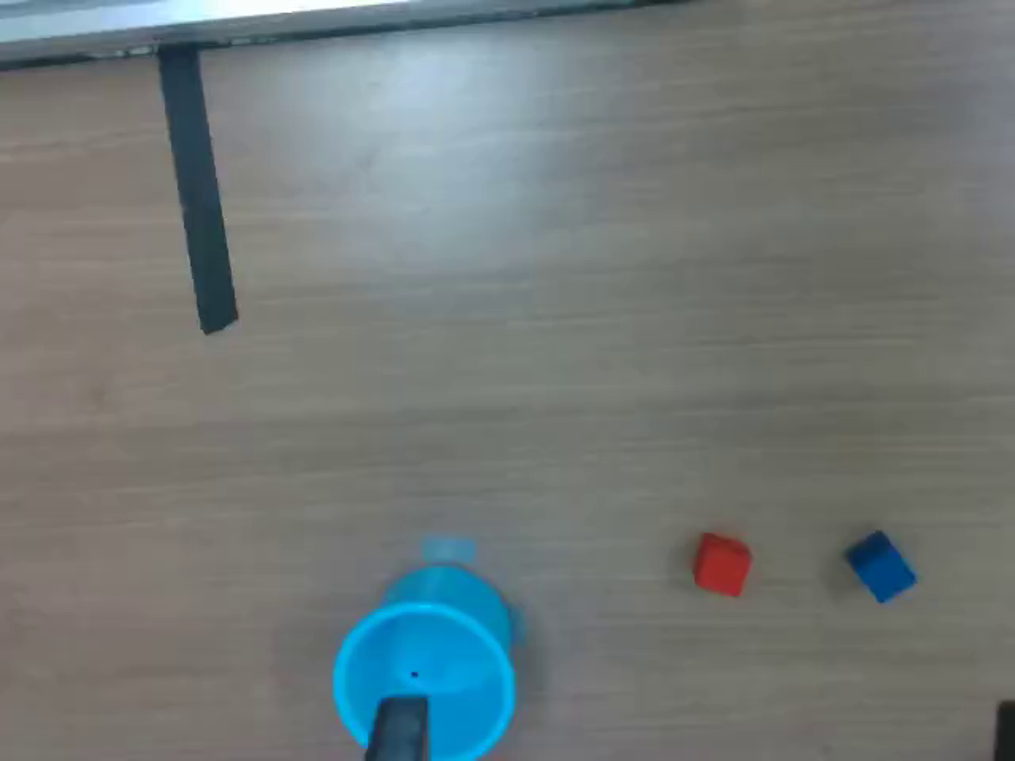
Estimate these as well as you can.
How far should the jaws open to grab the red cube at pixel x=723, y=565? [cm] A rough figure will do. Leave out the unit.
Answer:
3
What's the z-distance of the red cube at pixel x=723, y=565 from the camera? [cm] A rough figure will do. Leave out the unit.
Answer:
55
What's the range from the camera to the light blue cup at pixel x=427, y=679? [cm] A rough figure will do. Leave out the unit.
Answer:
60
